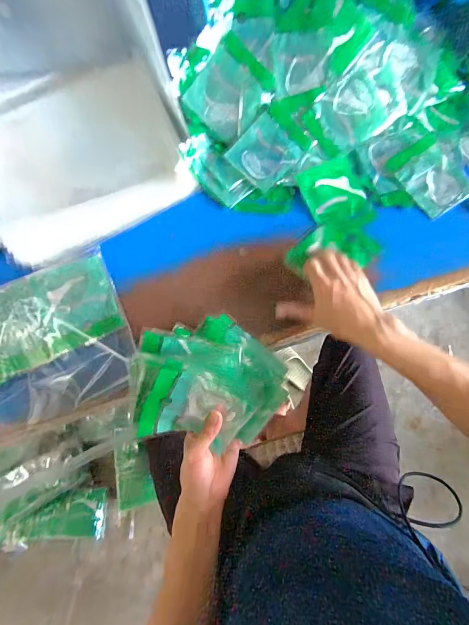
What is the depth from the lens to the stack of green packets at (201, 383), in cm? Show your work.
Edges: (135, 394), (288, 394)
Real span across the view: about 20.3 cm
Span in the image = 288 - 135 = 153 px
Focal length: about 300 px
Distance = focal length * real span / span in the image = 300 * 20.3 / 153 = 39.8 cm
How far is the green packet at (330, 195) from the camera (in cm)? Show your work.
Edges: (334, 158), (366, 222)
Real span across the view: about 12.3 cm
Span in the image = sqrt((366 - 334)^2 + (222 - 158)^2) = 72 px
Distance = focal length * real span / span in the image = 300 * 12.3 / 72 = 51.2 cm
